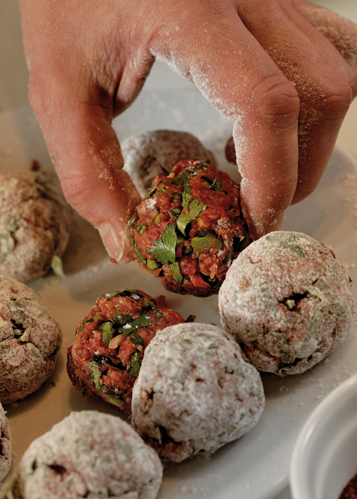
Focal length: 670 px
How long is it, the raw meatball near (88,462)?
about 0.038 m
In the real world, how wide is the meatball held between fingers near (190,228)?
about 0.043 m
Does the round meatball near (287,302) measure less than 0.07 m from side to side?
yes
At what distance from the camera does the meatball held between fingers near (190,228) appear?
about 0.237 m
Tell me the distance between the meatball held between fingers near (190,228) and the round meatball near (287,302).
about 0.046 m
